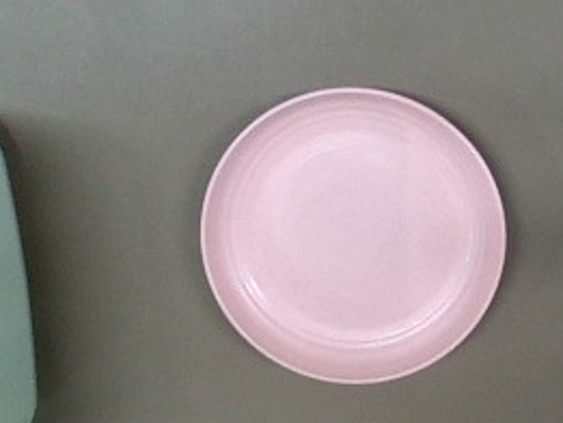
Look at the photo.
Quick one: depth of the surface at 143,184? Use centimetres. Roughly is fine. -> 58 cm
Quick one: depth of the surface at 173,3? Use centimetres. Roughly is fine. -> 55 cm
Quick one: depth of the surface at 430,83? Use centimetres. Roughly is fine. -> 53 cm
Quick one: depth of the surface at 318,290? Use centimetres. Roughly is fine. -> 58 cm
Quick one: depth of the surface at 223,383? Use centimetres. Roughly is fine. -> 60 cm
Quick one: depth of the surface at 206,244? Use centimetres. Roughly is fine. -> 56 cm
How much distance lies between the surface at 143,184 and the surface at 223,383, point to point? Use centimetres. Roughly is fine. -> 15 cm
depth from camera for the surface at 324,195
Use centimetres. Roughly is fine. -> 56 cm
